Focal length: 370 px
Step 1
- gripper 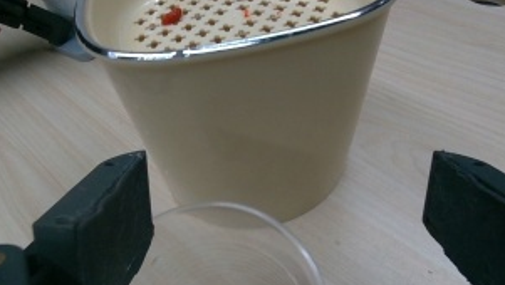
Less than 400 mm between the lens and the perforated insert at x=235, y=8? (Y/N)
Y

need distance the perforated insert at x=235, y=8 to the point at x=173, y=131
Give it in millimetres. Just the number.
83

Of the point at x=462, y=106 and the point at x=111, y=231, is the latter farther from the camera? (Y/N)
N

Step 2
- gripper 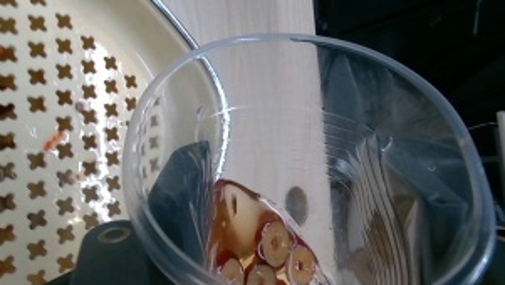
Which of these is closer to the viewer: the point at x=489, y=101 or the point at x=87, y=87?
point at x=87, y=87

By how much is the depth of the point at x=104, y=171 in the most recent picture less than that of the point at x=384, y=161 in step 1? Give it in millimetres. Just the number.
88

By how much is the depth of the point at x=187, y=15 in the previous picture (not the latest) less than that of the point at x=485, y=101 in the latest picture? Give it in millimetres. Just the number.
1604

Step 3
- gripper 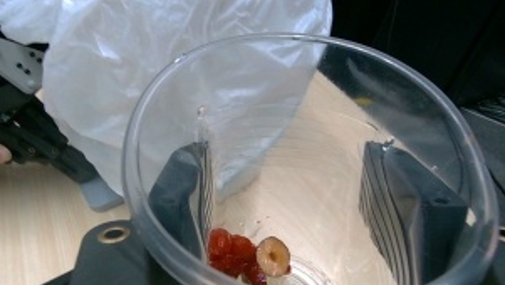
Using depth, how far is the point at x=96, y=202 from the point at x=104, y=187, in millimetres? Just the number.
19

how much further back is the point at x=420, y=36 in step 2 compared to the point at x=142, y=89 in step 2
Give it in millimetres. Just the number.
1506

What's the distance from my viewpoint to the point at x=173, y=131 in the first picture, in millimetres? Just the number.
164

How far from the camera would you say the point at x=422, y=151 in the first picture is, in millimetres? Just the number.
252

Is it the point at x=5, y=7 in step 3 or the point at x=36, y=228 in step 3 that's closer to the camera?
point at x=5, y=7 in step 3

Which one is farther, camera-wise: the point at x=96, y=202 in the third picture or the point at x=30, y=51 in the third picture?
point at x=96, y=202 in the third picture

